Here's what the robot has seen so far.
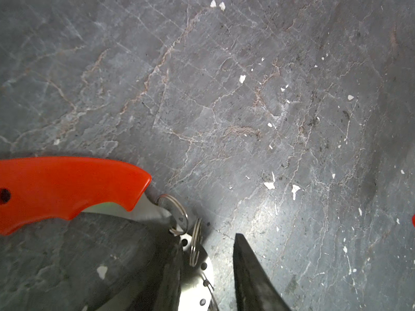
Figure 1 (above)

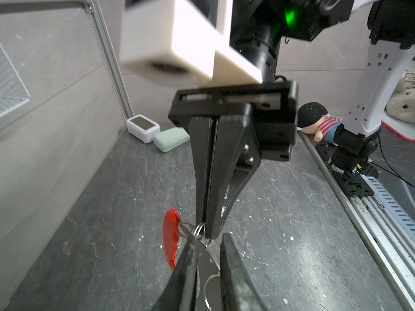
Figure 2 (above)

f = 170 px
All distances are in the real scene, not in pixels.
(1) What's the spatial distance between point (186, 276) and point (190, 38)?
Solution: about 8.4 centimetres
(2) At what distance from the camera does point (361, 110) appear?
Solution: about 38.6 centimetres
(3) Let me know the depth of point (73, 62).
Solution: about 49.7 centimetres
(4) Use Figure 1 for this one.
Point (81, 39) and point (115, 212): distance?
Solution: about 8.9 centimetres
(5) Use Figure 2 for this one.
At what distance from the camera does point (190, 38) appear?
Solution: about 6.3 centimetres
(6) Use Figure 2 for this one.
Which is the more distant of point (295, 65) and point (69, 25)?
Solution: point (295, 65)
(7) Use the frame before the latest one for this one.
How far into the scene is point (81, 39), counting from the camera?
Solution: about 9.2 centimetres
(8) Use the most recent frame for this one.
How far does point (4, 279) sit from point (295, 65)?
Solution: about 94.9 centimetres
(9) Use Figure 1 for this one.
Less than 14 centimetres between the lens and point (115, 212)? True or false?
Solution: true
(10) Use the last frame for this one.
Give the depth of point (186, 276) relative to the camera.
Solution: about 7.0 centimetres
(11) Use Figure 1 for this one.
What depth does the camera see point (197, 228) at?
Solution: about 10.9 centimetres
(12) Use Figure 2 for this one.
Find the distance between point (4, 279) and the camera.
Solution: about 34.5 centimetres
